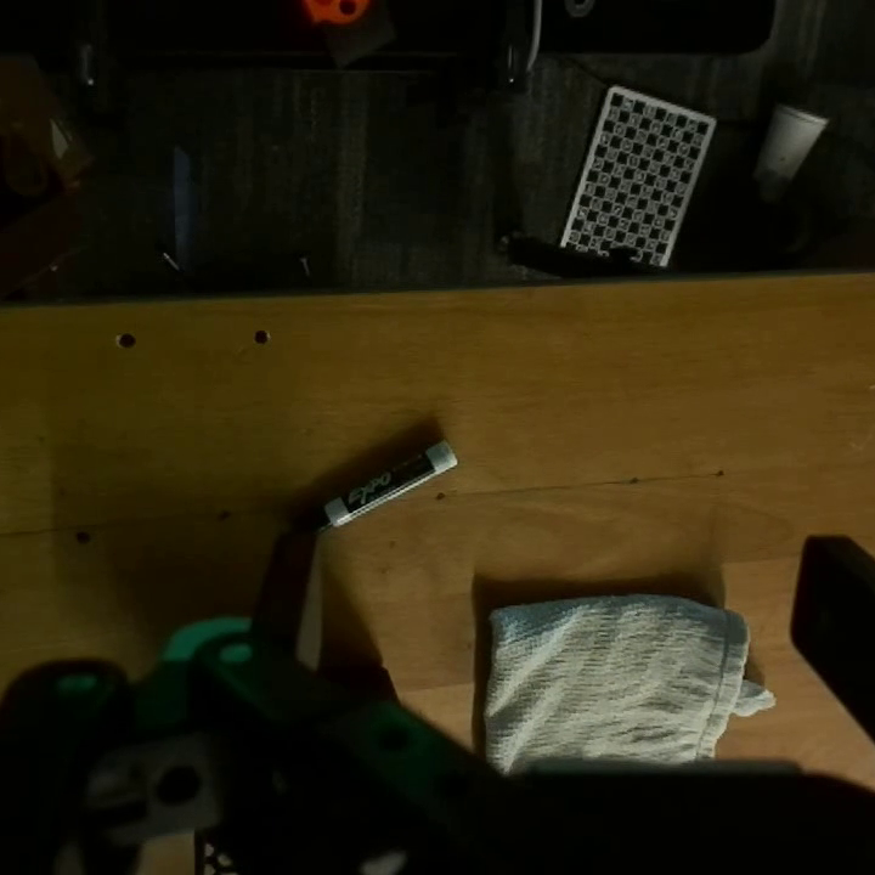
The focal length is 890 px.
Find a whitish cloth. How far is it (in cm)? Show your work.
Location: (617, 684)
Edge pixels: (488, 687), (743, 675)
Size in pixels = √((743 - 488)² + (687 - 675)²) = 255 px
Real size ≈ 19.4 cm
Depth = focal length · real size / size in pixels = 890 · 19.4 / 255 = 67.7 cm
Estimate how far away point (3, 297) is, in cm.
110.7
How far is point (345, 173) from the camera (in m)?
1.400
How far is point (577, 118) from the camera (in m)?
1.447
